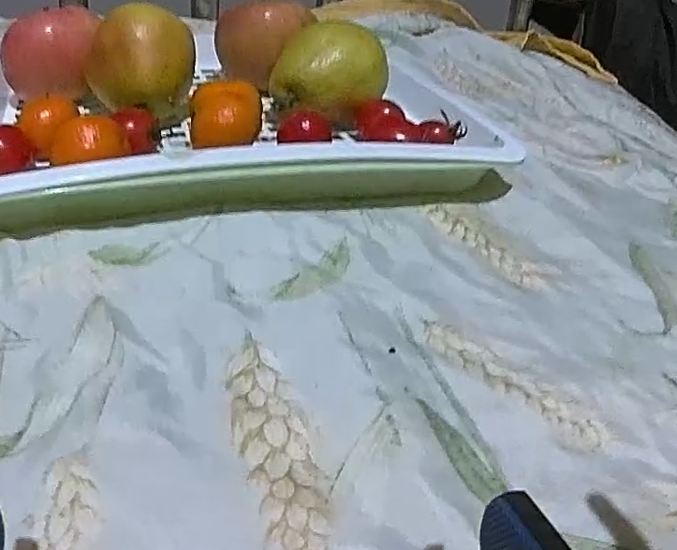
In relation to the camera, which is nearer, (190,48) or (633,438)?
(633,438)

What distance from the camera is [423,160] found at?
0.284 meters

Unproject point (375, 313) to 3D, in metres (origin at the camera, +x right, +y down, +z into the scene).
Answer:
(0.014, 0.015, 0.226)

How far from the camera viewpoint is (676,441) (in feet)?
0.647

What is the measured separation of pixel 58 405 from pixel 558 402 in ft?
0.577

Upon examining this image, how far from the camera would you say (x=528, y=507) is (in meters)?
0.098

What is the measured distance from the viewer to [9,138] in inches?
9.47

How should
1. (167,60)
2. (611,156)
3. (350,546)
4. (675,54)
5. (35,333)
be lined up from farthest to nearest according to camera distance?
(675,54) → (611,156) → (167,60) → (35,333) → (350,546)

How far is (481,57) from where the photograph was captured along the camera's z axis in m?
0.570

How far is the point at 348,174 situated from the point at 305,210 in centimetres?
2.8

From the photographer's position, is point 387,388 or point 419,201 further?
point 419,201

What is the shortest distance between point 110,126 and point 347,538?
0.669 ft

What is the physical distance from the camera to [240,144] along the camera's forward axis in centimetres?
27.7

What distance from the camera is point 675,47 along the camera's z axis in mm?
765

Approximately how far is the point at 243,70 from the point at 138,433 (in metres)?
0.292

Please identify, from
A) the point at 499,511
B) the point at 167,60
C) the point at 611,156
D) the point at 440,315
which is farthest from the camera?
the point at 611,156

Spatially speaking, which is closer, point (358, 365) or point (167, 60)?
point (358, 365)

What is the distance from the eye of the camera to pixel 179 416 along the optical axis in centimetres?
16.6

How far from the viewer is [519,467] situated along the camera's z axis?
6.93 inches

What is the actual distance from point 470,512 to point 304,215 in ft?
0.541

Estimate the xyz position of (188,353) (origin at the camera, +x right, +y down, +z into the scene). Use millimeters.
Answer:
(-51, 27, 189)

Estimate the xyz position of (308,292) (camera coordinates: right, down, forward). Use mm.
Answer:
(-12, 7, 229)

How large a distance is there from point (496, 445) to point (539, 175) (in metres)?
0.248
